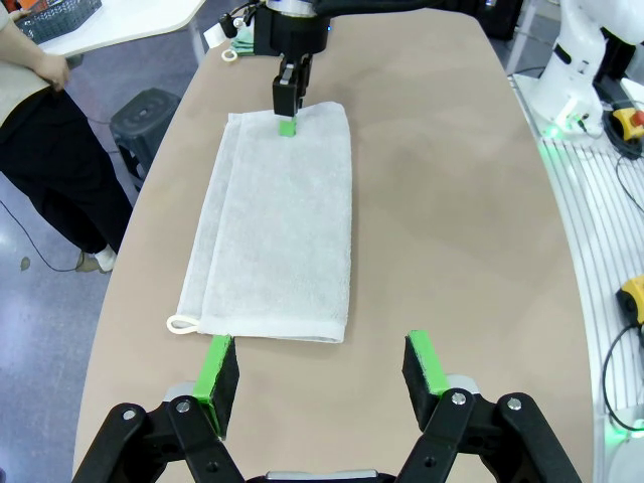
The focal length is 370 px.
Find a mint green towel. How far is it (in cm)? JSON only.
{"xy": [242, 42], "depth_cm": 62.6}
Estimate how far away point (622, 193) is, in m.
0.623
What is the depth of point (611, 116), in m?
0.706
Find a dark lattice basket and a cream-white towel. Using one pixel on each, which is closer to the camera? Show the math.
Dark lattice basket: at (61, 18), depth ~ 77.9 cm
Cream-white towel: at (278, 227), depth ~ 43.3 cm
Comparison: 43.3 < 77.9
Closer: cream-white towel
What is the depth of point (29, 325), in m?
1.235
